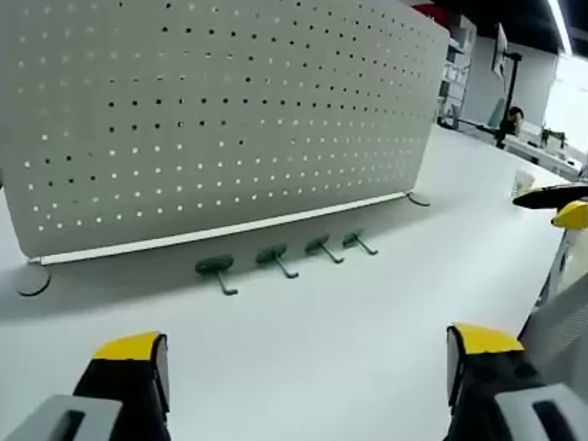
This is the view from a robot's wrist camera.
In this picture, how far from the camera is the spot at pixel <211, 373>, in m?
Roughly 0.223 m.
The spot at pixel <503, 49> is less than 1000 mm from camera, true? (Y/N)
N.
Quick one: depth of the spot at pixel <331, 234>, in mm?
Roughly 450 mm.
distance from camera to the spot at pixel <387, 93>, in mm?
Roughly 451 mm.
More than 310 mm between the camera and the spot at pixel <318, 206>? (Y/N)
Y.
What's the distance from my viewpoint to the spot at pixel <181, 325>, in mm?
Roughly 262 mm.
